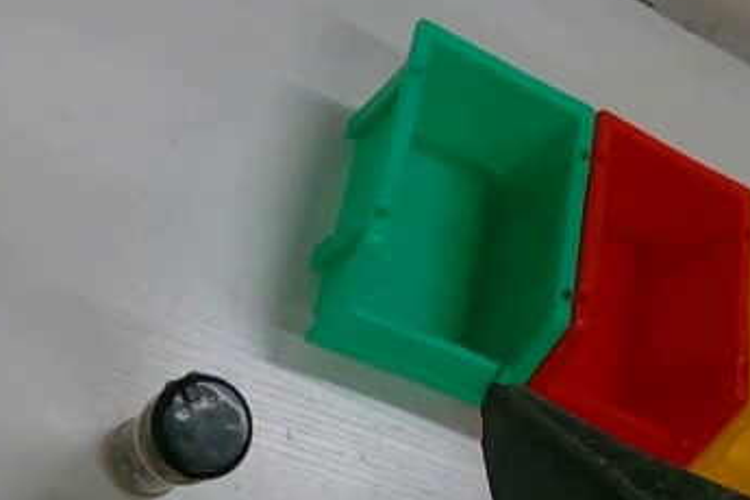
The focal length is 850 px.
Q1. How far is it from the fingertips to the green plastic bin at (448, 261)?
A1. 15.2 inches

